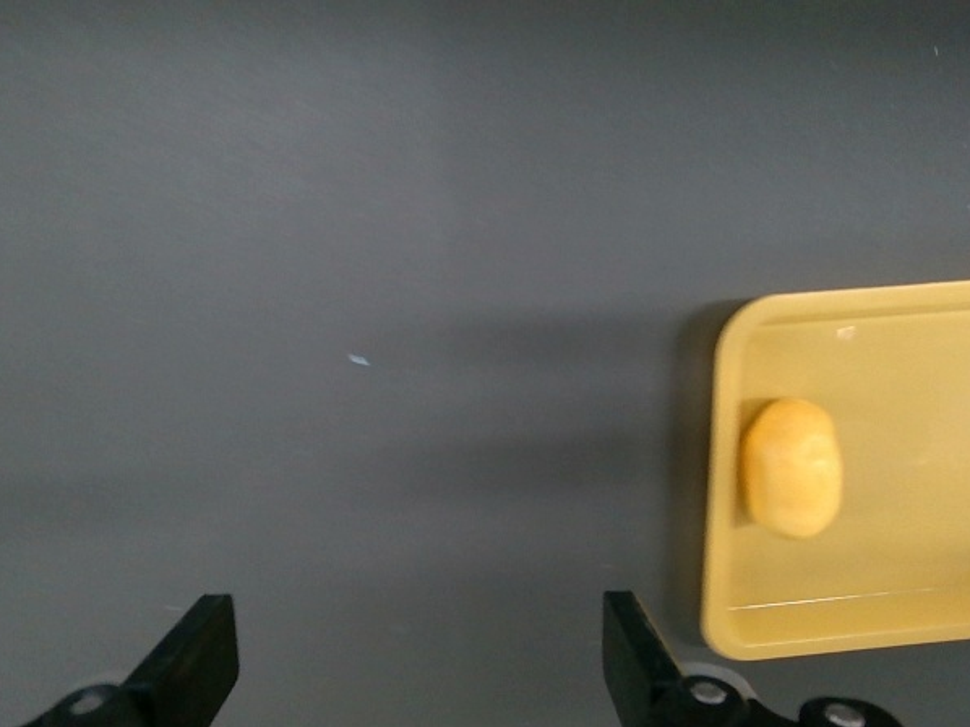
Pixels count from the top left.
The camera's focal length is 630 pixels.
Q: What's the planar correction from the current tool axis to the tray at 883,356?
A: 11.6 in to the right, then 2.6 in up
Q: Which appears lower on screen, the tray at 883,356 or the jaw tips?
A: the jaw tips
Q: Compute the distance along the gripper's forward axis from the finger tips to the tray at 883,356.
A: approx. 10.3 in
